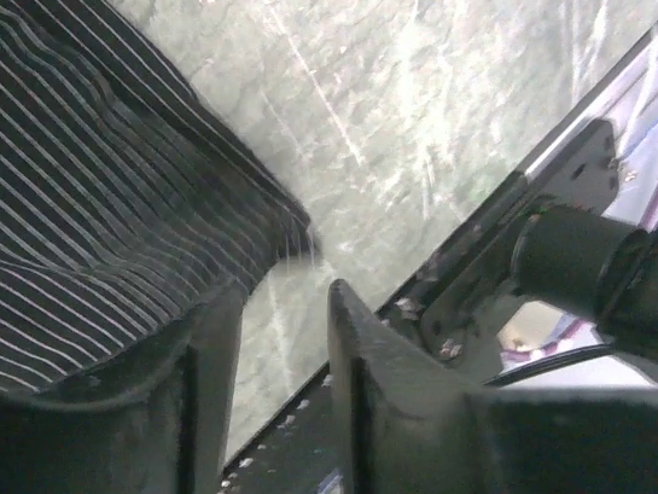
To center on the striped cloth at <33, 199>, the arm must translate left.
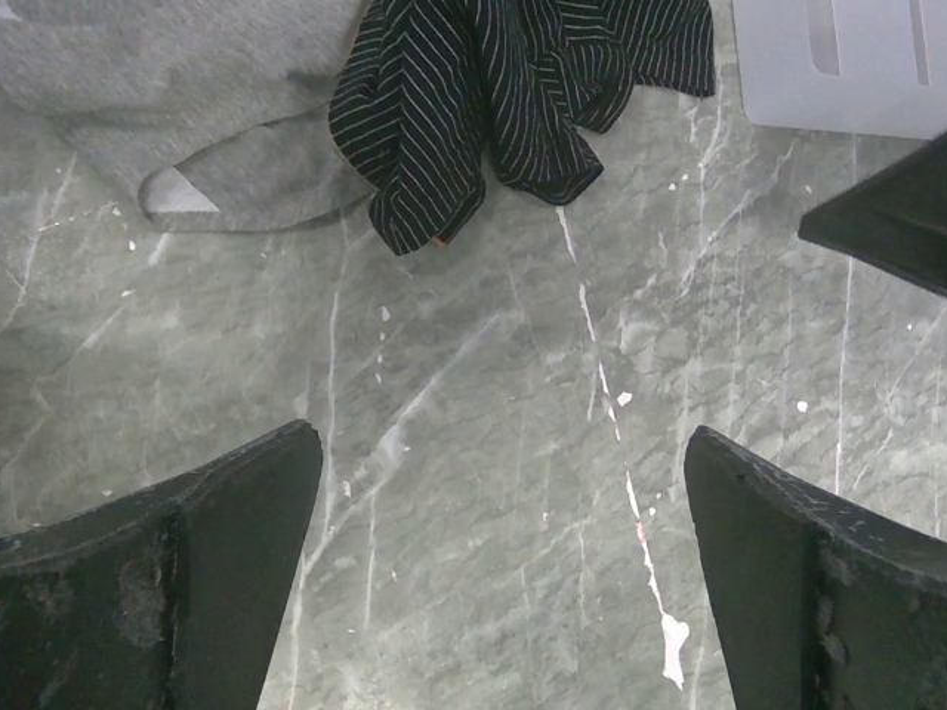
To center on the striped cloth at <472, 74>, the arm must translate left.
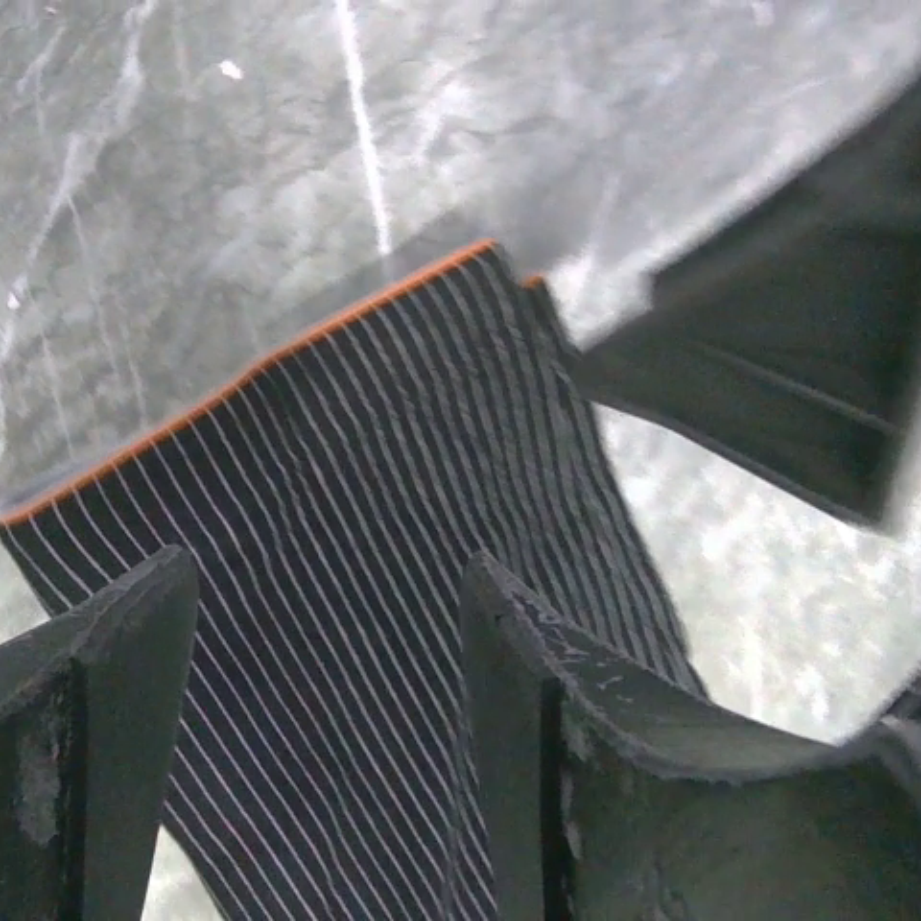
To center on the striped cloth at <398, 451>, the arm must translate right.
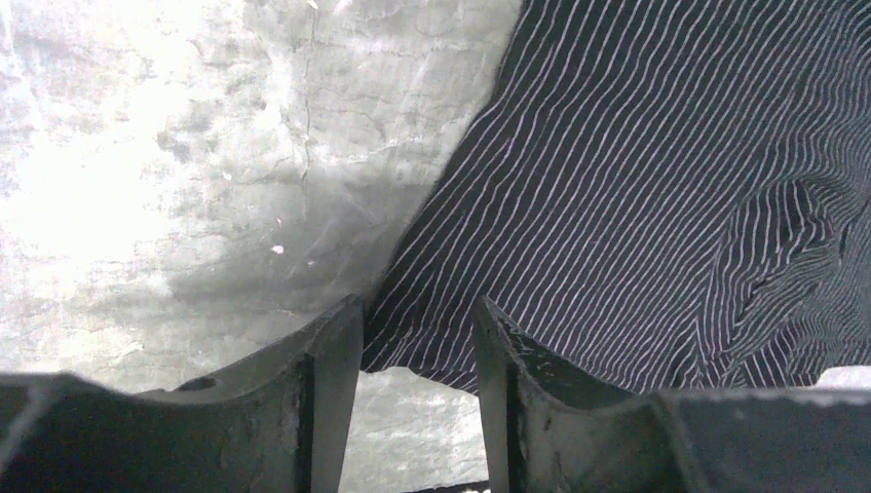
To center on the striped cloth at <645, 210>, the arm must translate right.
